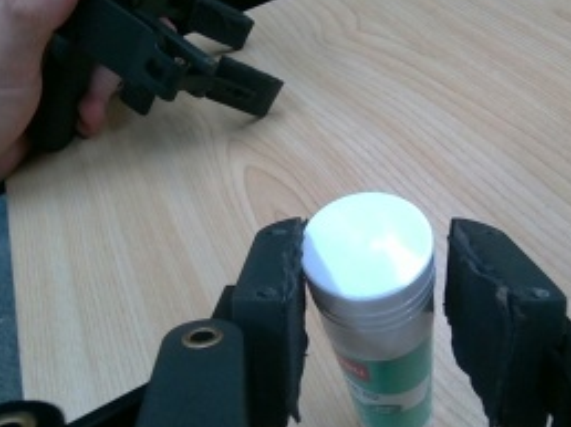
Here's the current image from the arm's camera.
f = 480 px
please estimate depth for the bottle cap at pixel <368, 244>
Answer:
The depth is 9.0 centimetres.
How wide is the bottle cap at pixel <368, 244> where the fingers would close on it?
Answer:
I'd estimate 2.3 centimetres.
